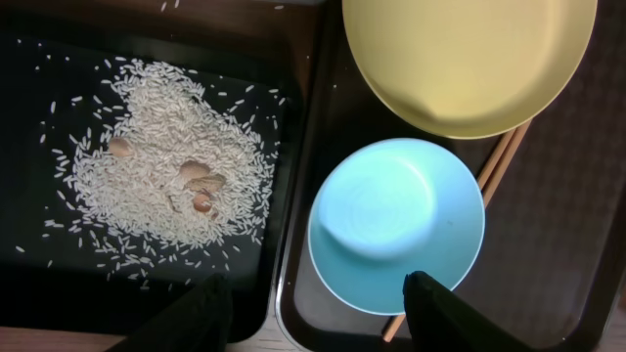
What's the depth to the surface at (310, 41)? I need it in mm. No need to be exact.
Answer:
225 mm
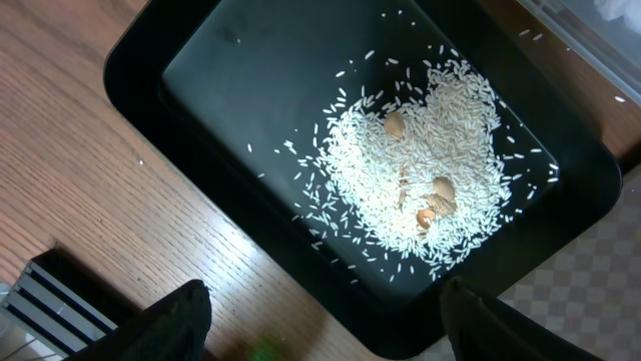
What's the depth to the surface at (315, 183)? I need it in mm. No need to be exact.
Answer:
235 mm
